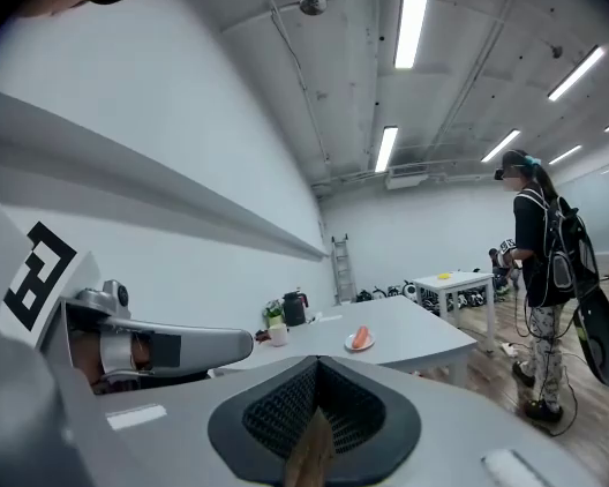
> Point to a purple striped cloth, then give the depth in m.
not in this picture
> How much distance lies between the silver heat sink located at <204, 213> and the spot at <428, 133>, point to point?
not in this picture
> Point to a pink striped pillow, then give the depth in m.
not in frame
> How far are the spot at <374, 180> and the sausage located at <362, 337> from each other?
~4.46 m
